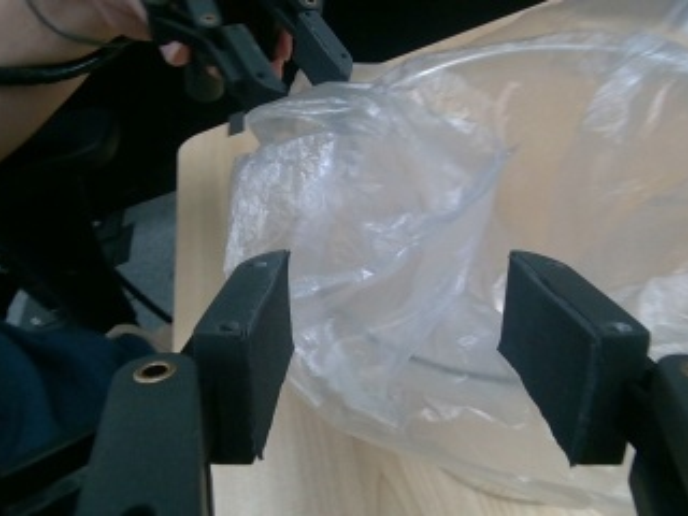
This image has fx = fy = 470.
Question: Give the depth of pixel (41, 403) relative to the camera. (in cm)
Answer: Depth: 28.2cm.

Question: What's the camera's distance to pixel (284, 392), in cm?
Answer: Its depth is about 31.0cm.

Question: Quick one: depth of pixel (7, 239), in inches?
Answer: Its depth is about 17.6in.

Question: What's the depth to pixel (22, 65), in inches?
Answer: Close to 13.4in.

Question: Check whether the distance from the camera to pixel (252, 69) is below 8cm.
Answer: no

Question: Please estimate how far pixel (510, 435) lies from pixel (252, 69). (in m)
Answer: Somewhere around 0.222m.

